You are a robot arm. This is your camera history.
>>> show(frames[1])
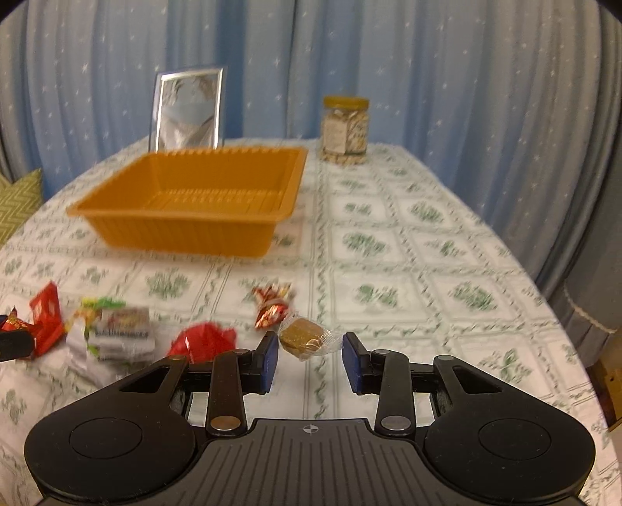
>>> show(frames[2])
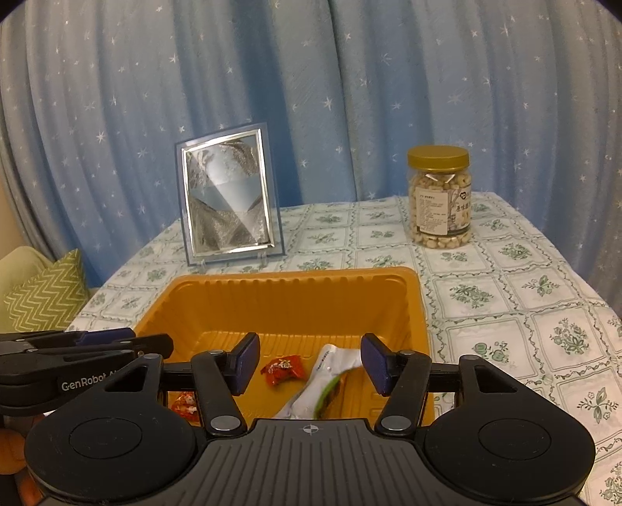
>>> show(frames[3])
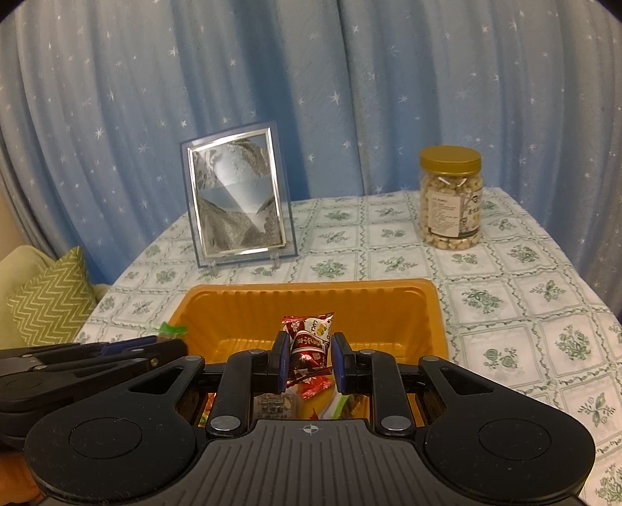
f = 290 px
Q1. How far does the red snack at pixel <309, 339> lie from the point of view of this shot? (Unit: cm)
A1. As far as I can tell, the red snack at pixel <309, 339> is 14.2 cm from the camera.

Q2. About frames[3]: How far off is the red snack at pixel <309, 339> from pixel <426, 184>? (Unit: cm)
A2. Pixel <426, 184> and the red snack at pixel <309, 339> are 34.0 cm apart.

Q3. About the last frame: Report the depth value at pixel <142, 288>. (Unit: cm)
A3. Pixel <142, 288> has a depth from the camera of 47.4 cm.

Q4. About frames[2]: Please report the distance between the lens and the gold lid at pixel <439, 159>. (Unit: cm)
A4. The gold lid at pixel <439, 159> lies at roughly 34.5 cm from the camera.

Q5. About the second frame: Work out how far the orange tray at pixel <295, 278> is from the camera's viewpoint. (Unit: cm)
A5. The distance between the lens and the orange tray at pixel <295, 278> is 28.3 cm.

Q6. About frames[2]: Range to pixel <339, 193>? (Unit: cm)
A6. Measured from the camera, pixel <339, 193> is 64.9 cm away.

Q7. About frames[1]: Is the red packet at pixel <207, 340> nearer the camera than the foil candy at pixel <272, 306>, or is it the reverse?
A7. Between the red packet at pixel <207, 340> and the foil candy at pixel <272, 306>, the one more in the foreground is the red packet.

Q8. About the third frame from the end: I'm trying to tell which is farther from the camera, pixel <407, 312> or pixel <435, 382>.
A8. Of the pair pixel <407, 312> and pixel <435, 382>, the one farther out is pixel <407, 312>.

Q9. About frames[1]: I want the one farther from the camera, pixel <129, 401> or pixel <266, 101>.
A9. Of pixel <129, 401> and pixel <266, 101>, the more distant from the viewpoint is pixel <266, 101>.

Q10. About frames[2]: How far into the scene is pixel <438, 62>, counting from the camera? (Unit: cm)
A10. The depth of pixel <438, 62> is 46.9 cm.

